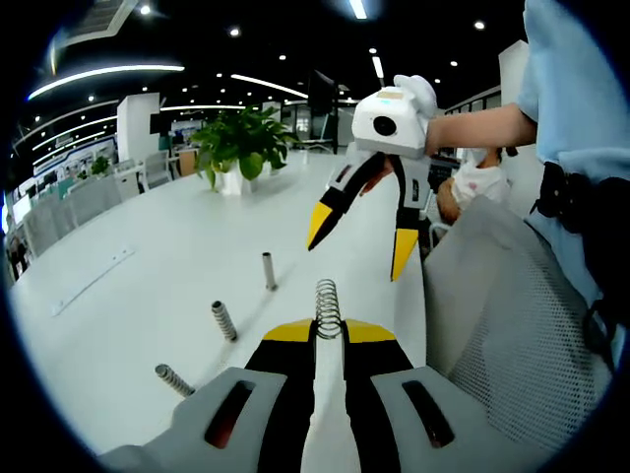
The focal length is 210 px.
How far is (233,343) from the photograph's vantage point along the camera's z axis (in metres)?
0.194

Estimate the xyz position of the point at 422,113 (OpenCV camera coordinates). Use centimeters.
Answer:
(9.7, -11.3, 16.4)

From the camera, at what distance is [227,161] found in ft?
1.857

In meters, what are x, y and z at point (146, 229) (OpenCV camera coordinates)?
(-0.491, -0.002, 0.423)

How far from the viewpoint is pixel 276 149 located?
26.17 inches

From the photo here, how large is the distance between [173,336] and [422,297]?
0.340 meters

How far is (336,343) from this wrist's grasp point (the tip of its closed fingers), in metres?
0.113

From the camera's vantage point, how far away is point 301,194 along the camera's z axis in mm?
674

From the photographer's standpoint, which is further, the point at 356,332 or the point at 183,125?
the point at 183,125

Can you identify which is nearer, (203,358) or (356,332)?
(356,332)

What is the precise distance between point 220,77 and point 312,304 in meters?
5.787

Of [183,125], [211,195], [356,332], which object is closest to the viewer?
[356,332]

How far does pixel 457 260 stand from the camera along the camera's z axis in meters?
0.259

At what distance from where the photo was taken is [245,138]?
0.540 m

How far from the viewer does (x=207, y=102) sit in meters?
4.542

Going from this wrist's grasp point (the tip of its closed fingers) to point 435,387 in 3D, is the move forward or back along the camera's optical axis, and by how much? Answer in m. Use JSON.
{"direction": "back", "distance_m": 0.070}

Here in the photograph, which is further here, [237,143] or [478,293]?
[237,143]

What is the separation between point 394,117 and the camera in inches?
6.24

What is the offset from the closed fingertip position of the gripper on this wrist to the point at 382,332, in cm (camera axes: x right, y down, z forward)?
(2.5, -0.9, -2.6)

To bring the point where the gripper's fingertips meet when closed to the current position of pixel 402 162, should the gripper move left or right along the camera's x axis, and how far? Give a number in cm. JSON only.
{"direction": "right", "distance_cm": 8.0}

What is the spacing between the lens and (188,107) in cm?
423.4

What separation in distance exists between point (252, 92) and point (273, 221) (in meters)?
6.311

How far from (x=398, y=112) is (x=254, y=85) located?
619.9 centimetres

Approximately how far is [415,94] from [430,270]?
26.7 cm

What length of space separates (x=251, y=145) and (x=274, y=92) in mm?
6022

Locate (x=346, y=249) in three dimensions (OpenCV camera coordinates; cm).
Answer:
(4.4, 3.7, 38.2)

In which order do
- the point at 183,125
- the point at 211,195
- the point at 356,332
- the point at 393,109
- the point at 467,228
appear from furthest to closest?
1. the point at 183,125
2. the point at 211,195
3. the point at 467,228
4. the point at 393,109
5. the point at 356,332
